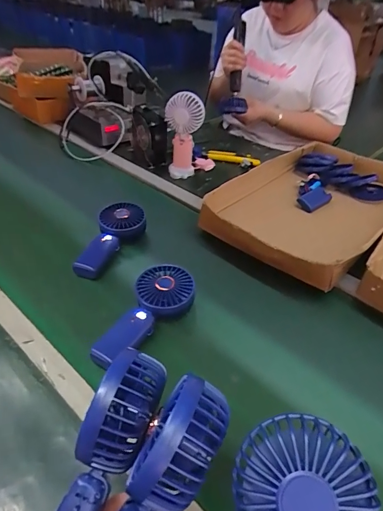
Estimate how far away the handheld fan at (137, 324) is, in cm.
51.7
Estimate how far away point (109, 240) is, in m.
0.626
